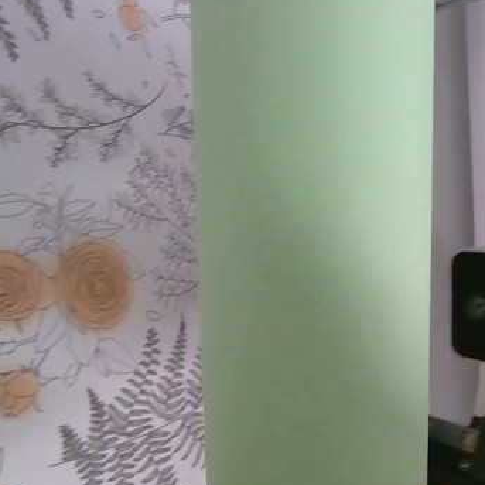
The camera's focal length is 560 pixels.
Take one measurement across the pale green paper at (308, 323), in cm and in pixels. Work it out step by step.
True span: about 2.5 cm
Endpoints: (202, 323), (427, 323)
Span in the image = 427 - 202 = 225 px
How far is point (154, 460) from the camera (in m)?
0.272
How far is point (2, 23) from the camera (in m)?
0.206
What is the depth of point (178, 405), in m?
0.287
